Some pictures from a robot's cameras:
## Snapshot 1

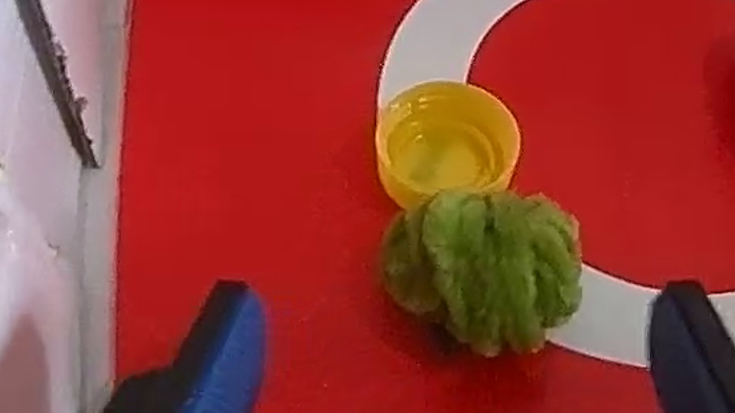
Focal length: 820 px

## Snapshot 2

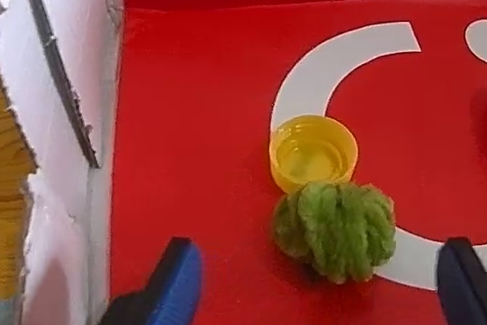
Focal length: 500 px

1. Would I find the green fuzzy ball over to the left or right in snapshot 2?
right
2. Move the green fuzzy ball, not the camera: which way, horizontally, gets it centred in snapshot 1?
left
